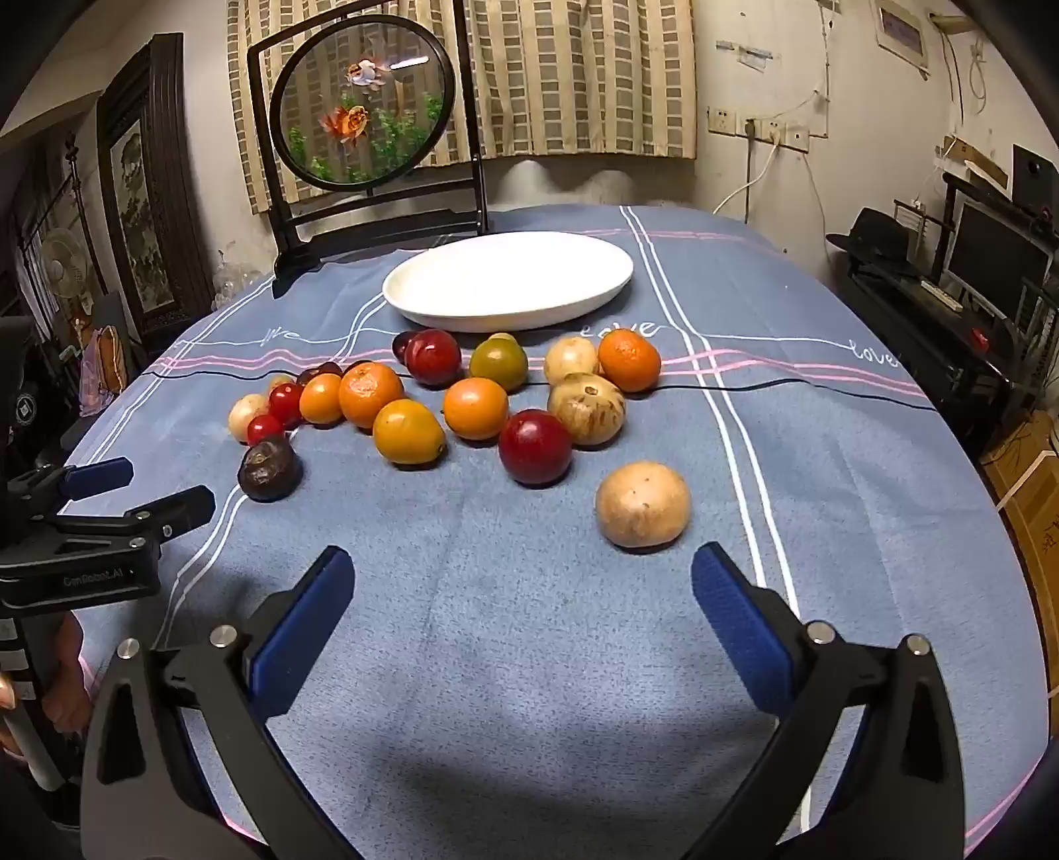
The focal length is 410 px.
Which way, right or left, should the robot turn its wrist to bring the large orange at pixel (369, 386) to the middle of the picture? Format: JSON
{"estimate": "left"}

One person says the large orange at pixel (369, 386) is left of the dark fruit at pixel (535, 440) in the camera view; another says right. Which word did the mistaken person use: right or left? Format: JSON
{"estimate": "right"}

